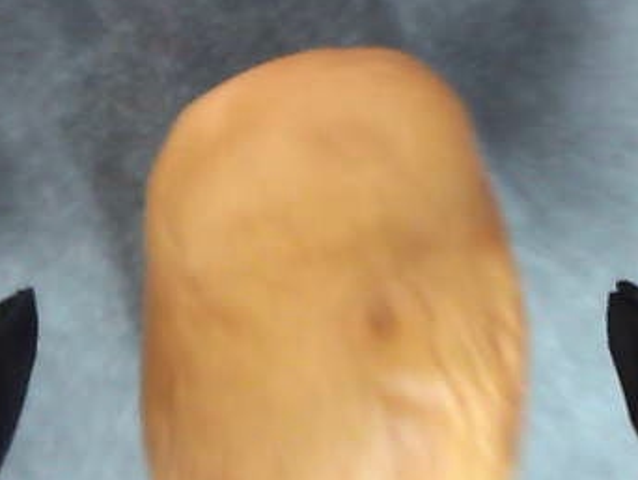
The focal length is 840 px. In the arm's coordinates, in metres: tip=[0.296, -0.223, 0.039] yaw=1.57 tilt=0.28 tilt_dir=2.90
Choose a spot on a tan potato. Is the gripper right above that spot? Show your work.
Tan potato: pixel (334, 352)
Where the gripper would land: (325, 314)
Gap right in the picture: about -0.001 m
Gap up in the picture: about 0.002 m
Picture right, in the arm's axes = (cos(yaw), sin(yaw)) = (cos(1.57), sin(1.57)) = (0.001, 1.000)
Picture up, in the arm's axes = (-sin(yaw), cos(yaw)) = (-1.000, 0.001)
Move = gap right * picture right + gap up * picture up = -0.001 * (0.001, 1.000) + 0.002 * (-1.000, 0.001) = (-0.002, -0.001) m
New position = tip + move = (0.296, -0.223) + (-0.002, -0.001) = (0.294, -0.224) m
Length of the move = sqrt((-0.002)^2 + (-0.001)^2) = 0.002 m
Lined up (within 0.02 m)? 0.002 < 0.02, so yes
